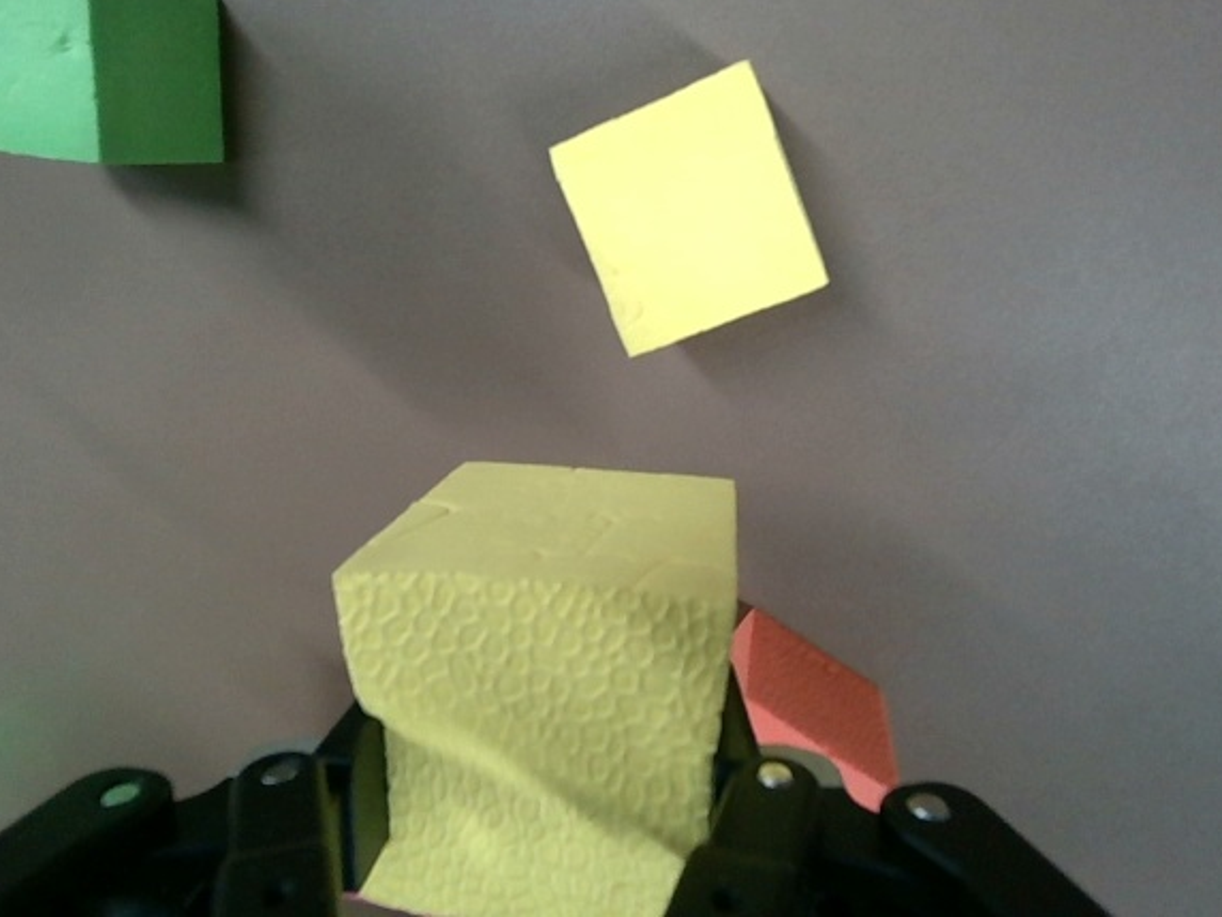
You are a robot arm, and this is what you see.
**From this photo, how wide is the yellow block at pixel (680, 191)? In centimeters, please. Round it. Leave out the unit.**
6

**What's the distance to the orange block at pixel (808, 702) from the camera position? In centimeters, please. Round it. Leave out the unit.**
28

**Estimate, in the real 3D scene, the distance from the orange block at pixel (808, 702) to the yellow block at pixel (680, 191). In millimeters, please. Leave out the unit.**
176

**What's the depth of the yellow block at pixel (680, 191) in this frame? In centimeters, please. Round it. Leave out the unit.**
22

